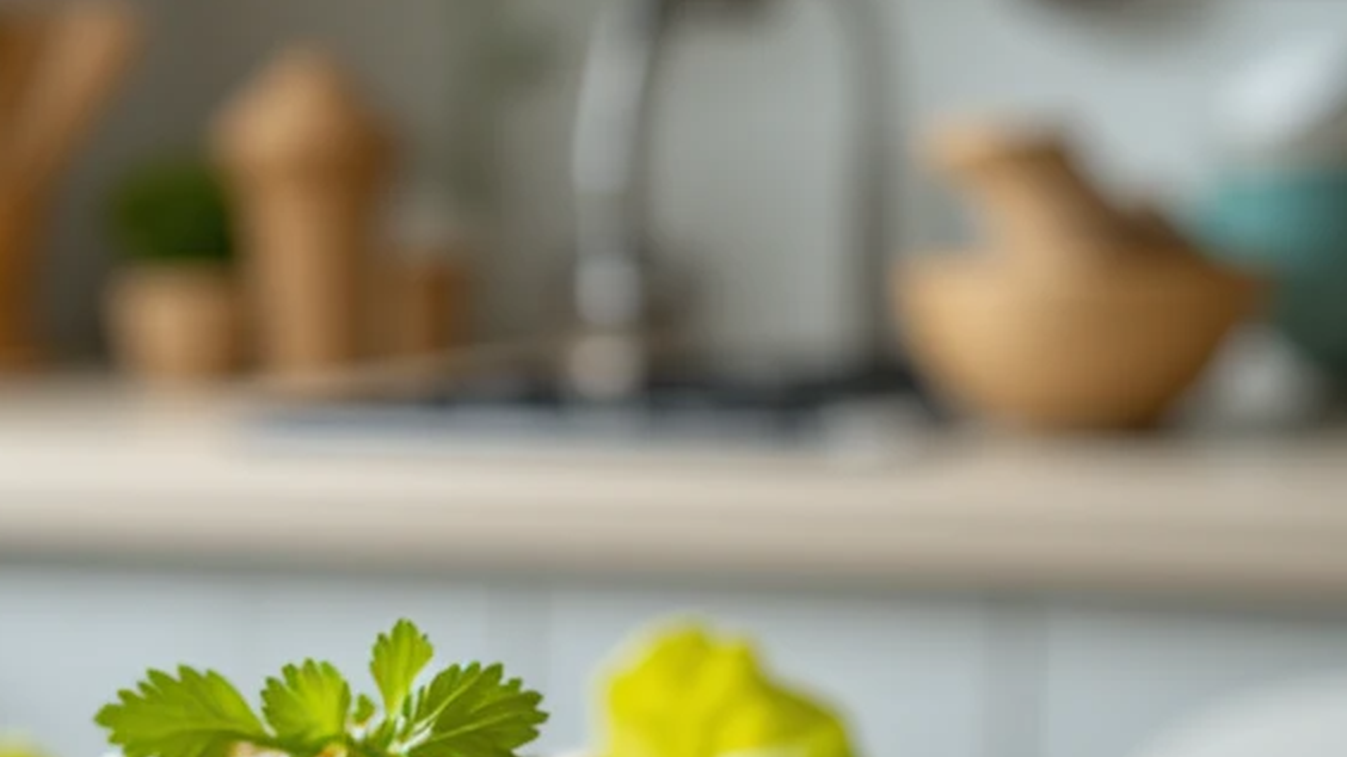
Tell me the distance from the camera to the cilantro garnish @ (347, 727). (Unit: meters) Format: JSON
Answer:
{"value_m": 0.530}
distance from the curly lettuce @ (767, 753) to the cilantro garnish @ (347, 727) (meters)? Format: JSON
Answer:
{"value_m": 0.177}
